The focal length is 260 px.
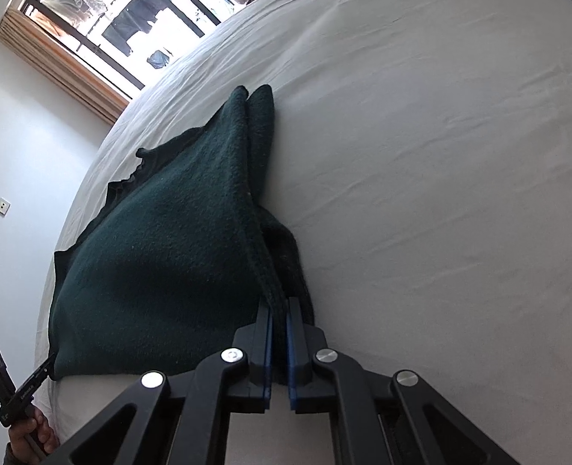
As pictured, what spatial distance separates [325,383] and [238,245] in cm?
9.7

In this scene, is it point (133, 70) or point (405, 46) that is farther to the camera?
point (133, 70)

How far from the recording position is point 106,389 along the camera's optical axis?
18.3 cm

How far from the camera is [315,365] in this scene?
7.5 centimetres

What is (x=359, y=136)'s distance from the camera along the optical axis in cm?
16.3

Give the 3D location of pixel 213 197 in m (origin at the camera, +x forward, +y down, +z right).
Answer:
(0.190, -0.026, -0.054)

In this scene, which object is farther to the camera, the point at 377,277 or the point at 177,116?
the point at 177,116

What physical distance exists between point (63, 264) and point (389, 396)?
0.54 m

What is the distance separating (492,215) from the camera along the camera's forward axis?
99 millimetres

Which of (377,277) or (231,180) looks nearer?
(377,277)

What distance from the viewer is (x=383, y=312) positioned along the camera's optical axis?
0.11 meters

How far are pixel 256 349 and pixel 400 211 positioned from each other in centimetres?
9.6

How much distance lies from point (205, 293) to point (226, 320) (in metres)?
0.02

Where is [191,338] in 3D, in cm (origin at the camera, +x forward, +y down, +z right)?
(14.5, 6.5, -5.8)

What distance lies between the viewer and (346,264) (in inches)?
5.15

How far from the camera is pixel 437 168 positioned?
0.12 meters

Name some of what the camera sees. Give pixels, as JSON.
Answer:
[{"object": "window", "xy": [116, 21]}]

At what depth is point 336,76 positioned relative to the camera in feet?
0.70
